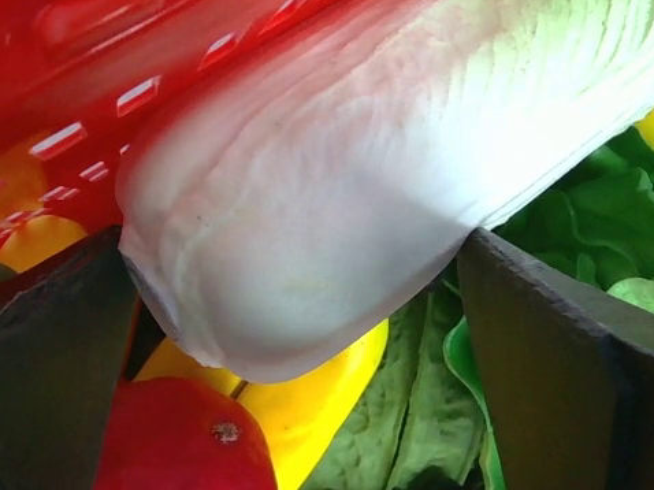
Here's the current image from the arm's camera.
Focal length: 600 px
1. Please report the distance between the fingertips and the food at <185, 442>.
6.2 cm, roughly.
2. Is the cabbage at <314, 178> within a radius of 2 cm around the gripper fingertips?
No
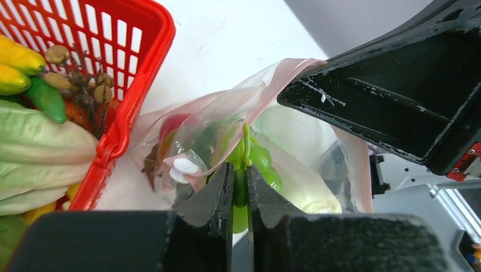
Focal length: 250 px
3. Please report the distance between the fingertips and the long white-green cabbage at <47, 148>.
22.0 cm, roughly.
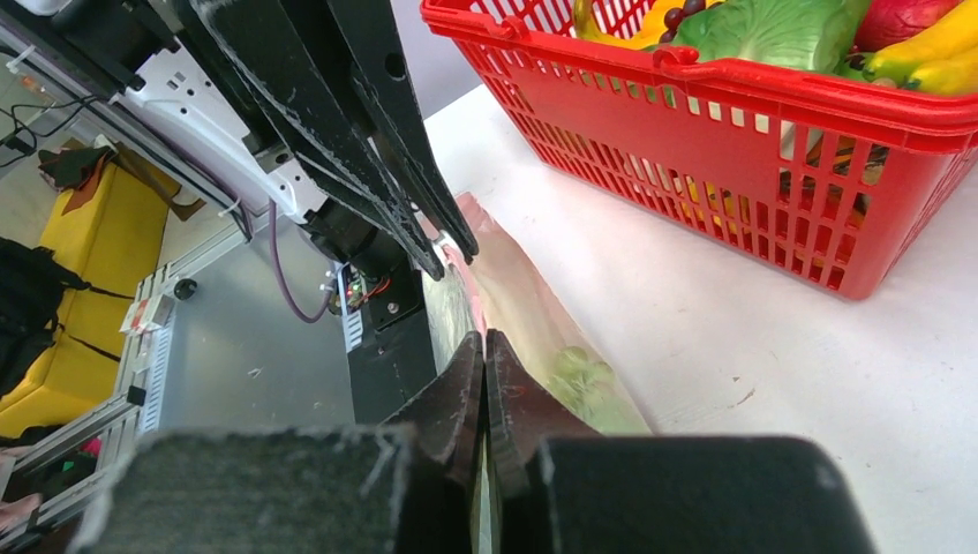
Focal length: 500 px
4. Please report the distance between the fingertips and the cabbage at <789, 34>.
35.1 cm, roughly.
